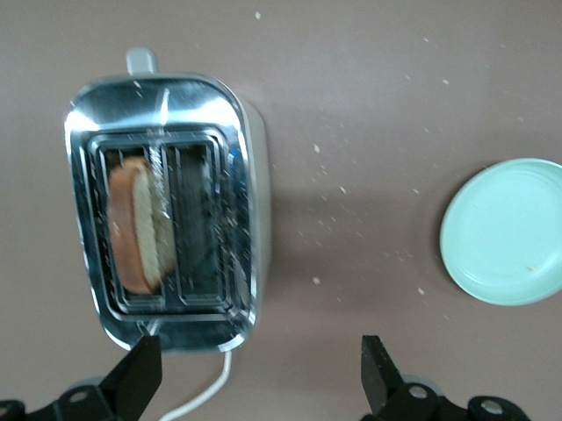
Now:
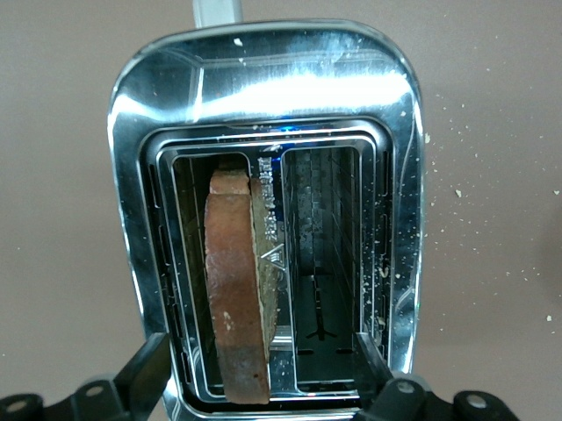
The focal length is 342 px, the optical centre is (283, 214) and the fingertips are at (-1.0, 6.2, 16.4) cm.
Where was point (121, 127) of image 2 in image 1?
[73, 131]
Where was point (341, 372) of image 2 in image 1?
[213, 291]
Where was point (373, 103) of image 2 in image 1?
[212, 119]
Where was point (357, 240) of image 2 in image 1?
[212, 200]
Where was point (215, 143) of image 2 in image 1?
[126, 141]
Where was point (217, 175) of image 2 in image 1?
[127, 158]
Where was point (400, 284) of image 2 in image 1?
[239, 228]
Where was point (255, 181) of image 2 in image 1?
[149, 162]
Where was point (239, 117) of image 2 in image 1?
[138, 126]
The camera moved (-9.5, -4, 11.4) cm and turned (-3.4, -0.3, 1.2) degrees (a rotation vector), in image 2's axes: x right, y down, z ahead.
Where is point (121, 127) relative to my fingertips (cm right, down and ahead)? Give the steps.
Same point in image 1: (73, 131)
Lens distortion: small
Without the rotation = (73, 131) rotated by (3.4, 0.3, -1.2) degrees = (70, 114)
Parallax in x = 70 - 121 = -51 px
Pixels from centre = 70 - 283 = -213 px
Depth = (focal length * move right - pixels from centre * move ahead) / parallax = (342 * (-9.5) - (-213) * 11.4) / (-51) = (-3249 - (-2428.2)) / (-51) = -820.8 / (-51) = 16.1 cm
Right of the camera = (x - centre x) * depth / focal length = (121 - 283) * 16.1 / 342 = -7.6 cm
Down from the camera = (y - centre y) * depth / focal length = (127 - 214) * 16.1 / 342 = -4.1 cm
From the fingertips = (right, down, depth) - fingertips = (-7.6, -4.1, 16.1) - (-1.0, 6.2, 16.4) = (-6.6, -10.3, -0.3) cm
Between the fingers? no
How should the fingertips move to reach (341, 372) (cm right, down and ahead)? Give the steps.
Same point in image 1: (213, 291)
Lens distortion: small
Without the rotation = (213, 291) rotated by (3.4, 0.3, -1.2) degrees = (217, 271)
Parallax in x = 217 - 341 = -124 px
Pixels from centre = 217 - 283 = -66 px
Depth = (focal length * move right - pixels from centre * move ahead) / parallax = (342 * (-9.5) - (-66) * 11.4) / (-124) = (-3249 - (-752.4)) / (-124) = -2496.6 / (-124) = 20.1 cm
Right of the camera = (x - centre x) * depth / focal length = (341 - 283) * 20.1 / 342 = 3.4 cm
Down from the camera = (y - centre y) * depth / focal length = (372 - 214) * 20.1 / 342 = 9.3 cm
From the fingertips = (right, down, depth) - fingertips = (3.4, 9.3, 20.1) - (-1.0, 6.2, 16.4) = (4.4, 3.1, 3.7) cm
Between the fingers? no
